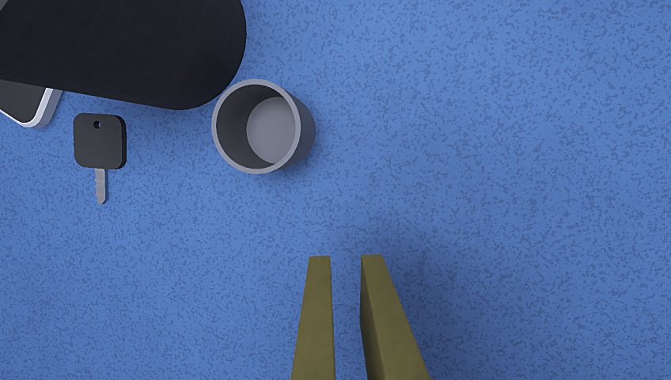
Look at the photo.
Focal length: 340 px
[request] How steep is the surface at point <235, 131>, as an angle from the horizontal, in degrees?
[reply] 88
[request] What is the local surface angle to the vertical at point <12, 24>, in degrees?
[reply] 0
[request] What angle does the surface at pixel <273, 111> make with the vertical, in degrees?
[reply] 90
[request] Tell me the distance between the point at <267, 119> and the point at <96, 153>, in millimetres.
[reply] 92
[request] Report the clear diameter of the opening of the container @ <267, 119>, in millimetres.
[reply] 31
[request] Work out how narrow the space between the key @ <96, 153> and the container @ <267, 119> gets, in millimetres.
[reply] 63
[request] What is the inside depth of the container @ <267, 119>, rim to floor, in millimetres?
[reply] 27
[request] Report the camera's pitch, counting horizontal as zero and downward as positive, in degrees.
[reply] 79
